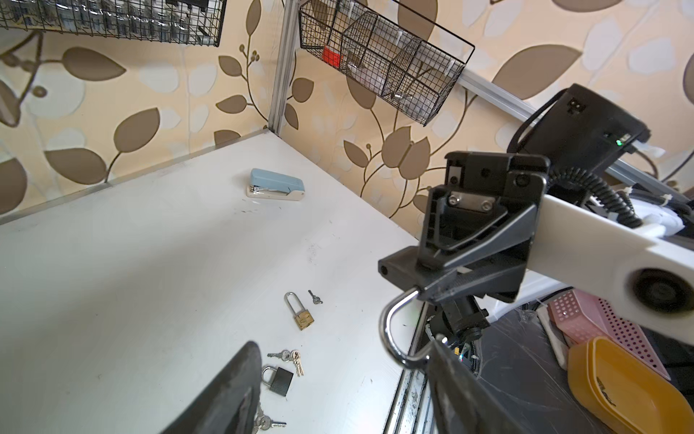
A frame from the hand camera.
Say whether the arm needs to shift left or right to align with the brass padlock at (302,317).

left

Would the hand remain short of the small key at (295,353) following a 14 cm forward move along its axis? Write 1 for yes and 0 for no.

1

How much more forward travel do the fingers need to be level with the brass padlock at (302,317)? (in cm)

around 28.0 cm

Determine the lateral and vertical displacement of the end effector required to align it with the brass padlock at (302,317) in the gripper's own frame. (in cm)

left 8.2 cm; down 28.7 cm

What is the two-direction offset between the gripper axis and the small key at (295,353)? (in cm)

left 8.9 cm; down 31.1 cm

